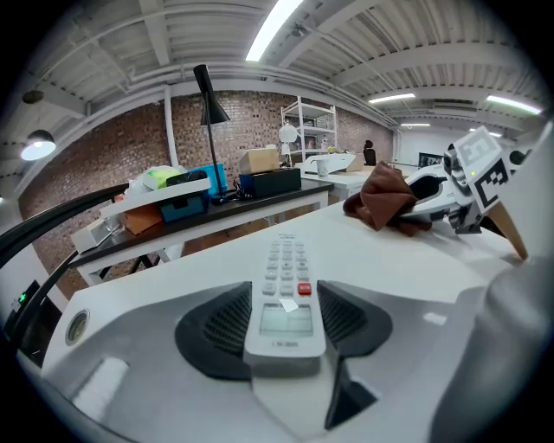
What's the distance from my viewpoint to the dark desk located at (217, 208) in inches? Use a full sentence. Looking through the camera, the dark desk located at (217, 208) is about 15.8 inches away.
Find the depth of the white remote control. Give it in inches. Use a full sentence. The distance between the camera and the white remote control comes out to 3.2 inches.
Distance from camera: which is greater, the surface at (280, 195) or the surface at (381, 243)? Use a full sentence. Of the surface at (280, 195) and the surface at (381, 243), the one with the larger depth is the surface at (280, 195).
